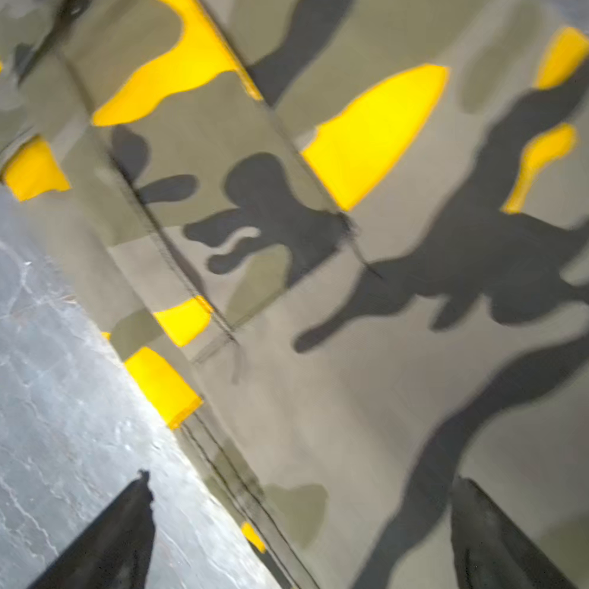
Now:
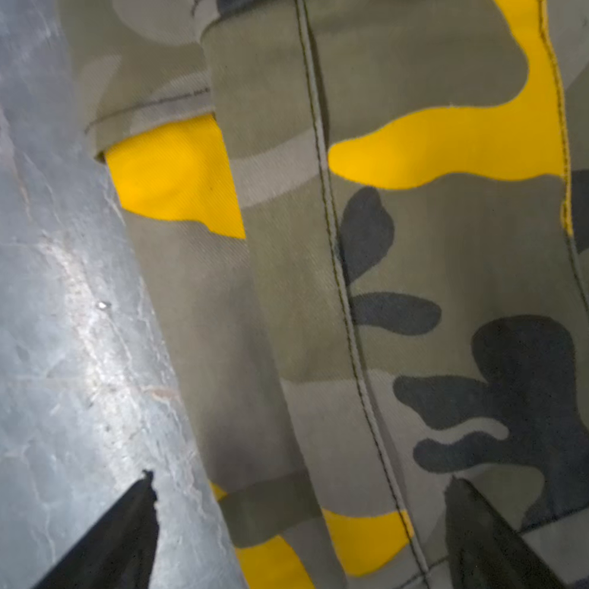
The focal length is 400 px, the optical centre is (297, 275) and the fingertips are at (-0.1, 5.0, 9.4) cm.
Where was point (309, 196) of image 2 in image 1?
[85, 143]
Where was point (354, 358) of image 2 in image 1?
[146, 222]
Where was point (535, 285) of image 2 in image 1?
[246, 138]
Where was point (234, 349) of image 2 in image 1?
[88, 249]
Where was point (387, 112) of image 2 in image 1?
[119, 82]
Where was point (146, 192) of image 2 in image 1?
[25, 187]
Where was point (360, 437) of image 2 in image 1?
[168, 267]
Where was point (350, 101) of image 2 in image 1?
[96, 87]
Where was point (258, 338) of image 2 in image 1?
[94, 235]
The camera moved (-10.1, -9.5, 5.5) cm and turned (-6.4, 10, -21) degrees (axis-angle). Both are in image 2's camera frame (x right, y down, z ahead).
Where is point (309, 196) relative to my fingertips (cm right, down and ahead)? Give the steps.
In image 1: (85, 143)
Lens distortion: small
Corrected for the turn = (85, 143) rotated by (6.4, -10, 21) degrees = (55, -20)
Parallax in x = 55 - 309 = -254 px
Pixels from centre = 55 - 297 = -242 px
Depth = (focal length · move right - pixels from centre · move ahead) / parallax = (400 · (-10.1) - (-242) · 5.5) / (-254) = (-4040 - (-1331)) / (-254) = -2709 / (-254) = 10.7 cm
Right of the camera = (x - centre x) · depth / focal length = (309 - 297) · 10.7 / 400 = 0.3 cm
Down from the camera = (y - centre y) · depth / focal length = (196 - 275) · 10.7 / 400 = -2.1 cm
From the fingertips = (right, down, depth) - fingertips = (0.3, -2.1, 10.7) - (-0.1, 5.0, 9.4) = (0.4, -7.1, 1.3) cm
Between the fingers? no
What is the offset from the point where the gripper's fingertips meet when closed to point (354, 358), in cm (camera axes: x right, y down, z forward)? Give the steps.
In image 1: (146, 222)
Lens distortion: small
Corrected for the turn = (146, 222) rotated by (6.4, -10, 21) degrees = (97, 100)
Parallax in y = 100 - 358 = -258 px
Pixels from centre = 100 - 275 = -175 px
Depth = (focal length · move down - pixels from centre · move ahead) / parallax = (400 · (-9.5) - (-175) · 5.5) / (-258) = (-3800 - (-962.5)) / (-258) = -2837.5 / (-258) = 11.0 cm
Right of the camera ≈ 1.6 cm
Down from the camera ≈ 2.1 cm
From the fingertips = (right, down, depth) - fingertips = (1.6, 2.1, 11.0) - (-0.1, 5.0, 9.4) = (1.7, -2.9, 1.6) cm
Between the fingers? no
